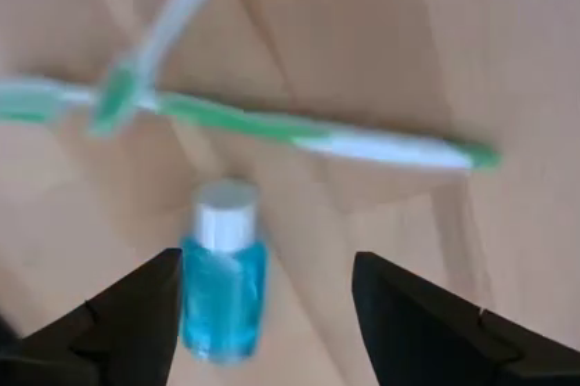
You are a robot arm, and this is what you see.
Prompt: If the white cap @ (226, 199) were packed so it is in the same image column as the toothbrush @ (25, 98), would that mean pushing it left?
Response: yes

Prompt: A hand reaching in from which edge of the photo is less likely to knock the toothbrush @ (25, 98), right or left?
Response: right

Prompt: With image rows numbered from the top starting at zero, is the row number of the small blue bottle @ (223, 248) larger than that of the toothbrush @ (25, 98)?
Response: yes

